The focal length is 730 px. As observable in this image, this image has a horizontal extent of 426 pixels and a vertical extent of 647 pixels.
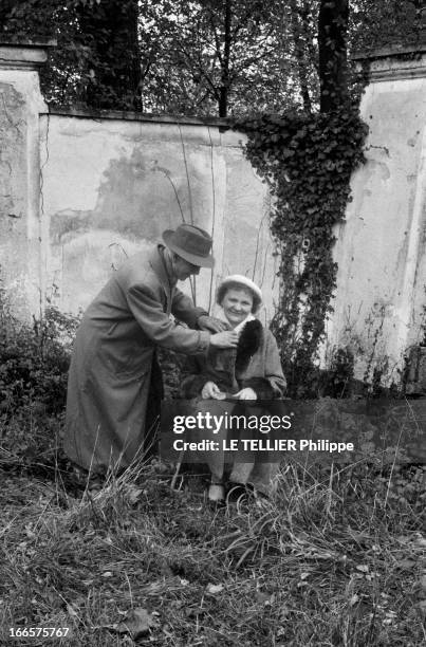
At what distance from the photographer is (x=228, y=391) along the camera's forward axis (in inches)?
170

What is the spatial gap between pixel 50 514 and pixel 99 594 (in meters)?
0.75

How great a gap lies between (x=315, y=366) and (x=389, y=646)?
3.06 m

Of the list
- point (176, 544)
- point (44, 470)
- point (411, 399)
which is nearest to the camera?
point (176, 544)

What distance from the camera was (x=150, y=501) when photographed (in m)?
4.38

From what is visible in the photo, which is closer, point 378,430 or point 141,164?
point 378,430

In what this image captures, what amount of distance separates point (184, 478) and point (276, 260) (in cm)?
274

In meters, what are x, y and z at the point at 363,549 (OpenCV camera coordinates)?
(0.82, 1.23, 3.96)

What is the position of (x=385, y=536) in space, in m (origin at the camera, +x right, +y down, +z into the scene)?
(0.95, 1.18, 4.02)

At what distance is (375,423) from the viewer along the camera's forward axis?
4.80m

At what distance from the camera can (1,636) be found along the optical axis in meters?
3.27

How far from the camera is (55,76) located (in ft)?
35.2

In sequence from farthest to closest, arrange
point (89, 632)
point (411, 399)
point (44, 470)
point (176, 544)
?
point (411, 399)
point (44, 470)
point (176, 544)
point (89, 632)

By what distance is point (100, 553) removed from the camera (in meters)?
3.88

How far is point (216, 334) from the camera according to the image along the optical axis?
4293mm

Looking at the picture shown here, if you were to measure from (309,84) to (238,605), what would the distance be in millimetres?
12221

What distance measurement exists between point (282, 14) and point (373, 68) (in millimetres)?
6430

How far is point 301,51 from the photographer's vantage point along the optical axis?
1336 cm

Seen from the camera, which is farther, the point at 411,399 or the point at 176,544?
the point at 411,399

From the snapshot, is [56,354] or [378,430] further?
[56,354]

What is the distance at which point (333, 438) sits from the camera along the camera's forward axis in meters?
4.61

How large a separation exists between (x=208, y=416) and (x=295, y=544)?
887 mm

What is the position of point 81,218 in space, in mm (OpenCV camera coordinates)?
(-1176, -944, 6516)
